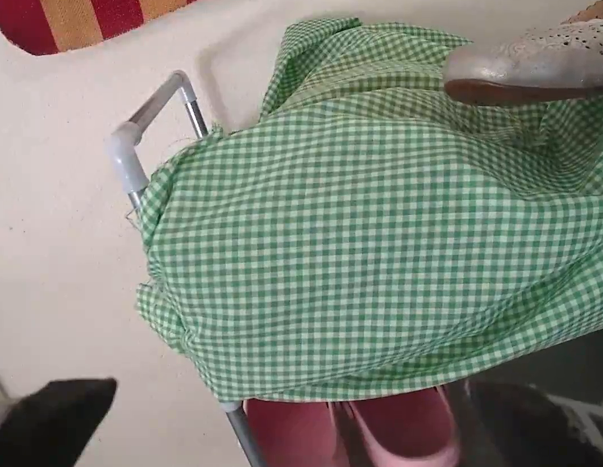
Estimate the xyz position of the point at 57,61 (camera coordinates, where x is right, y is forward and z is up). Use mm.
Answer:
(-266, 582, 189)

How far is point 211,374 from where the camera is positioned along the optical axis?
32.7 cm

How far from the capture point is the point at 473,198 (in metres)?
0.28

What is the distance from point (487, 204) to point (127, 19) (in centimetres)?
44.6

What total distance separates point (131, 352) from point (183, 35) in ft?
1.33

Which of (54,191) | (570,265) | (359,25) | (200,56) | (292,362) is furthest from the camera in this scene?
(54,191)

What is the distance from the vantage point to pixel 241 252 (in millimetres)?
293

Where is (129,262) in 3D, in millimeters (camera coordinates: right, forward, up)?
(-211, 671, -35)

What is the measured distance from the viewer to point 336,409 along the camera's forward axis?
50.4cm

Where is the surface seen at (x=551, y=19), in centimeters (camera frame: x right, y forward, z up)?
(27.5, 58.8, 23.5)

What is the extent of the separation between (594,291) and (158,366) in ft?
1.91

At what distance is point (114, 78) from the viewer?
59.3 cm

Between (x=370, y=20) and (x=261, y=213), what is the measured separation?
0.38 metres

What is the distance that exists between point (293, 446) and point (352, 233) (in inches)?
9.94

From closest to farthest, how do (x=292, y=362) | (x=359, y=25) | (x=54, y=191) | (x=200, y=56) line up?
(x=292, y=362) < (x=359, y=25) < (x=200, y=56) < (x=54, y=191)

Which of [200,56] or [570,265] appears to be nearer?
[570,265]

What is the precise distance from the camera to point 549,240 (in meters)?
0.28

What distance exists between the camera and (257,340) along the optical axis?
30.7 centimetres

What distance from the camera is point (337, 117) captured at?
0.31m

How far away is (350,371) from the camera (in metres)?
0.31

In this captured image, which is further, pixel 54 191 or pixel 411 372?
pixel 54 191

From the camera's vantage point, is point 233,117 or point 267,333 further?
point 233,117

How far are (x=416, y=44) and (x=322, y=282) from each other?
225mm
